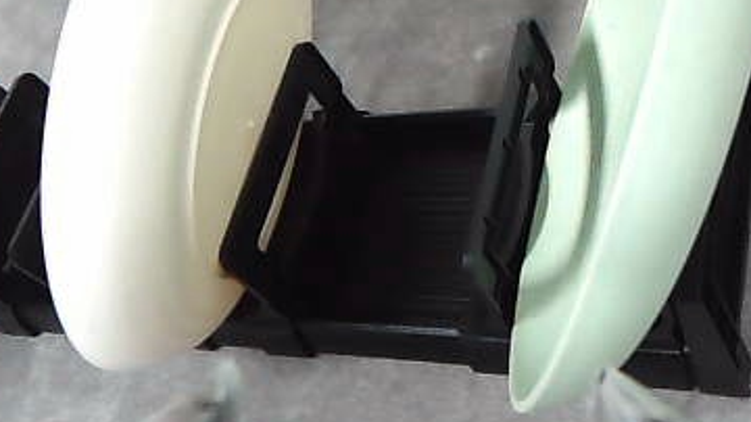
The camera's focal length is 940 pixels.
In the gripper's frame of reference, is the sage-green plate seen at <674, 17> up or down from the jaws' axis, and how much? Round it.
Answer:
Up 4 cm.
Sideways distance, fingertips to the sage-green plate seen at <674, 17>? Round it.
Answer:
Right 5 cm.
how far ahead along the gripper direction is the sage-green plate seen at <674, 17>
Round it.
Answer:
8 cm.
